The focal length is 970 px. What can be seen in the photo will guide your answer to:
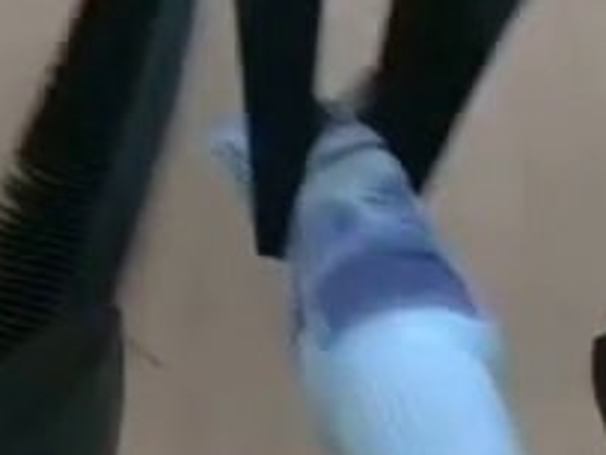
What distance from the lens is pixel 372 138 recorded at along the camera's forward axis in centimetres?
13.2

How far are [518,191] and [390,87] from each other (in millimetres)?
92

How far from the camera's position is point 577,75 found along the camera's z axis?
9.49 inches

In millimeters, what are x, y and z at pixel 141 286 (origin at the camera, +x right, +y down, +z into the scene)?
(-31, 11, 186)

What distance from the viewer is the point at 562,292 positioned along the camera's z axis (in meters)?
0.204

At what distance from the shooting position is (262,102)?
0.427ft

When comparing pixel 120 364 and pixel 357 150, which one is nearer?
pixel 120 364

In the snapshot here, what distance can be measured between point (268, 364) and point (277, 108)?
0.218 feet

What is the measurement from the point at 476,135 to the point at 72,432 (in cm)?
15.5

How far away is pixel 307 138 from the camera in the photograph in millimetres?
131

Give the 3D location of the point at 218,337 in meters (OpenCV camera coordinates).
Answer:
(-0.016, 0.021, 0.183)

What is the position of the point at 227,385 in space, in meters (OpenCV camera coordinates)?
(-0.014, 0.029, 0.178)

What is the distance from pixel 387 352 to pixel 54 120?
0.128 meters

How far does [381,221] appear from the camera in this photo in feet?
0.366

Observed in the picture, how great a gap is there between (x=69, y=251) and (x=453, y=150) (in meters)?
0.089

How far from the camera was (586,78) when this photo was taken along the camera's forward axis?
0.241 metres

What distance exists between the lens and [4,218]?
187 millimetres

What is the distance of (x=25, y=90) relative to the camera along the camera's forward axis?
0.206 meters
